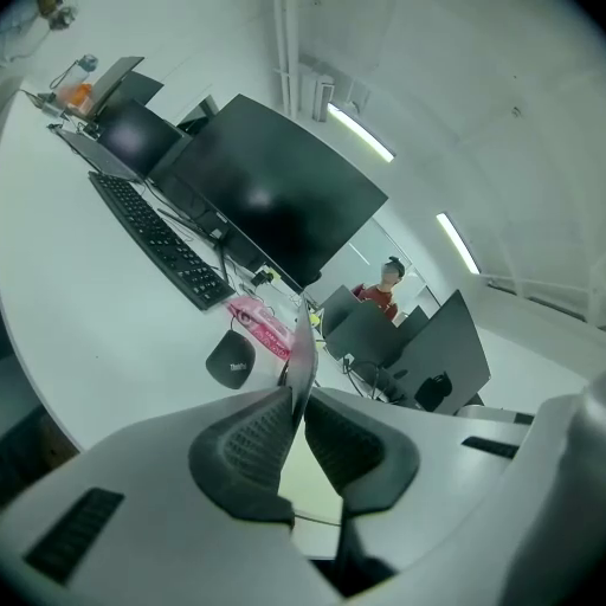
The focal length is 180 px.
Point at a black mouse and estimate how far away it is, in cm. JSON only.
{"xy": [232, 359], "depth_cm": 20.3}
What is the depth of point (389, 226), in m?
3.213
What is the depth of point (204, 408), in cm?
7.0
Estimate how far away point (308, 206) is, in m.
0.459
